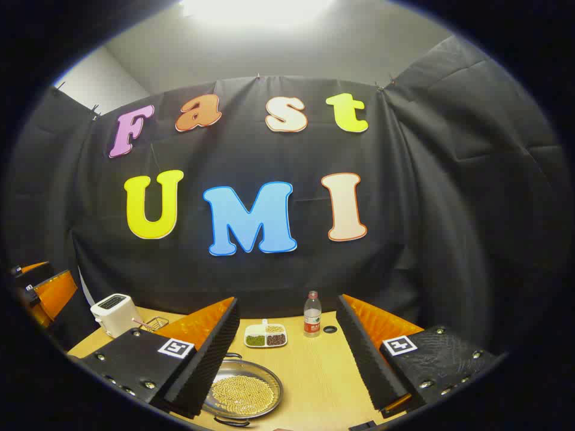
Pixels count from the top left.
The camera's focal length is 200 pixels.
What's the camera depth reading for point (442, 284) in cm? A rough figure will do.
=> 54
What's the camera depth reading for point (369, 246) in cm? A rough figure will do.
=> 73
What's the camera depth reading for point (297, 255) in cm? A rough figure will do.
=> 70
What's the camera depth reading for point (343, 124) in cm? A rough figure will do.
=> 73
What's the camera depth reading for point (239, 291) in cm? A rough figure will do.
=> 68
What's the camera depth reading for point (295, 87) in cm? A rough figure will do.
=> 71
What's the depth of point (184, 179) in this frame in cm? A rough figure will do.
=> 66
